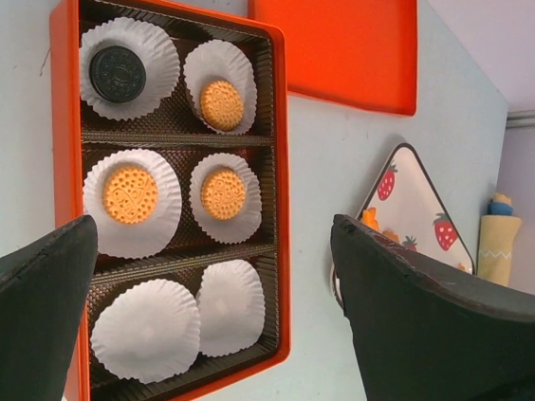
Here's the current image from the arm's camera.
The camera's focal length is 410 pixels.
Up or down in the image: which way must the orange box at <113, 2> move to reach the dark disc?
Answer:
down
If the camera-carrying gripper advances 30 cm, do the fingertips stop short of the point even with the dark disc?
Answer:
no
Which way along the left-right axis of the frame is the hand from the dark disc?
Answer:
right
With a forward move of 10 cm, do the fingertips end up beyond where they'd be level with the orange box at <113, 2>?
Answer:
no
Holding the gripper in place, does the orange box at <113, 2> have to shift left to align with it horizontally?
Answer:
no
